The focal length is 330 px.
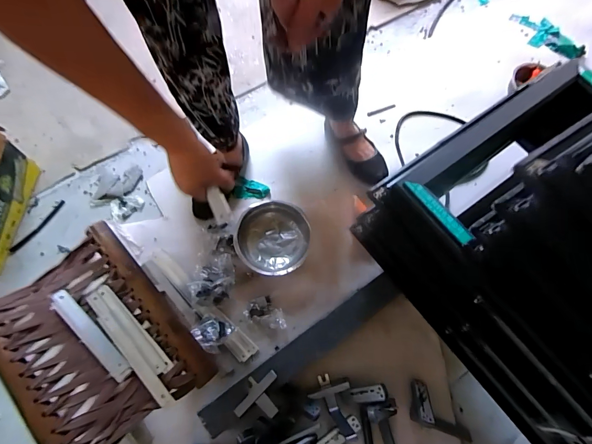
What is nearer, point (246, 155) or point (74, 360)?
point (74, 360)

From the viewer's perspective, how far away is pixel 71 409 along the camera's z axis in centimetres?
44.2

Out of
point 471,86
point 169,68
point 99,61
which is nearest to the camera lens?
point 99,61

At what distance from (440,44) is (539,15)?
1.341ft

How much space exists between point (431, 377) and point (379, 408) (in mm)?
171

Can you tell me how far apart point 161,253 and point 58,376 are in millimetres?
382

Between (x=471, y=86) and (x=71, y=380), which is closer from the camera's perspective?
(x=71, y=380)

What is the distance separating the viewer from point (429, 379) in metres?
0.744

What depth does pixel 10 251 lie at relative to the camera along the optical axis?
78.7cm

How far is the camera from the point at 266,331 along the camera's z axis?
0.752 meters

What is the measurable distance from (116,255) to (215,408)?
0.326m

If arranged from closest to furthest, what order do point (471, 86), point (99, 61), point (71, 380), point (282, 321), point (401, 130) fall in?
point (99, 61)
point (71, 380)
point (282, 321)
point (401, 130)
point (471, 86)

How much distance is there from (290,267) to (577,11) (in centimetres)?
149.2

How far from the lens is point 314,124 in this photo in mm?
991

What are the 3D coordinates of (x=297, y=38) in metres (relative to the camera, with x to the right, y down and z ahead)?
(0.001, -0.199, 0.370)

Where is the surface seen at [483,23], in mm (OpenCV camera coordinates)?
(663, -701, 1236)

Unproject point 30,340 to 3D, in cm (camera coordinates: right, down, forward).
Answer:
(-39.3, 17.6, 47.1)

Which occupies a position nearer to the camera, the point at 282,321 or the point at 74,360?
the point at 74,360

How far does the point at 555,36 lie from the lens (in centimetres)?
119.5

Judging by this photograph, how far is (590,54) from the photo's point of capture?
120.4 centimetres

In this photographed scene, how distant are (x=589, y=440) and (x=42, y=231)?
115.8 cm

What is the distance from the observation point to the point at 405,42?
1.162 metres

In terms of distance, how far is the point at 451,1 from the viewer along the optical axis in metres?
1.246
